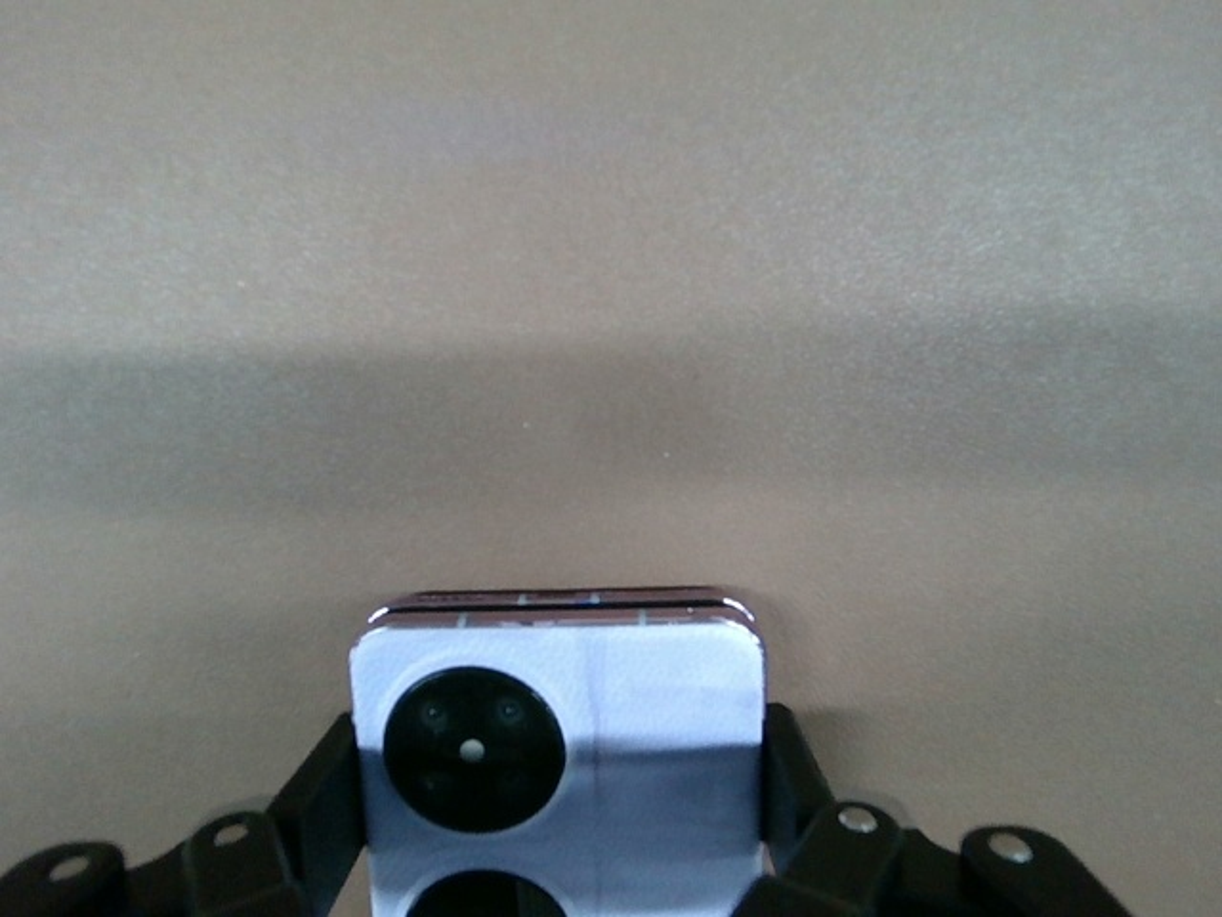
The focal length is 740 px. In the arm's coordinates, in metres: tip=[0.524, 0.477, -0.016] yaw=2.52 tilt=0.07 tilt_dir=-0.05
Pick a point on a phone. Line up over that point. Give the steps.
Phone: pixel (562, 744)
Going straight down, the gripper lands at: (567, 730)
Offset right in the picture ≈ 0.004 m
Offset up in the picture ≈ 0.017 m
Picture right, in the arm's axes = (cos(yaw), sin(yaw)) = (cos(2.52), sin(2.52)) = (-0.813, 0.582)
Picture up, in the arm's axes = (-sin(yaw), cos(yaw)) = (-0.582, -0.813)
Move = offset right * picture right + offset up * picture up = 0.004 * (-0.813, 0.582) + 0.017 * (-0.582, -0.813) = (-0.013, -0.011) m
Target = tip + move = (0.524, 0.477) + (-0.013, -0.011) = (0.511, 0.466) m
Length of the move = sqrt((-0.013)^2 + (-0.011)^2) = 0.017 m
Lined up before moving (within 0.02 m)? 0.017 < 0.02, so yes
